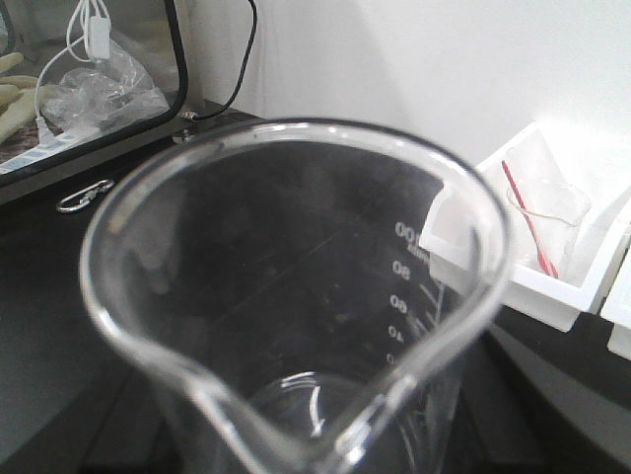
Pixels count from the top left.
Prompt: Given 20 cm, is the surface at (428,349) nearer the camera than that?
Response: Yes

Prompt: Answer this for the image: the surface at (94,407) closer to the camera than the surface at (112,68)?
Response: Yes

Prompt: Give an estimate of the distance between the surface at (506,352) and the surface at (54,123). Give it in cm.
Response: My estimate is 80.5 cm.

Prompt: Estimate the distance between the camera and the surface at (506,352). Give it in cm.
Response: Estimated at 9.0 cm.

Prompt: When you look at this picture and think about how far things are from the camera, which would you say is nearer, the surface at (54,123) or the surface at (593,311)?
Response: It looks like the surface at (593,311) is nearer.

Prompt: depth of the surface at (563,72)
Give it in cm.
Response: Looks like 57.0 cm.

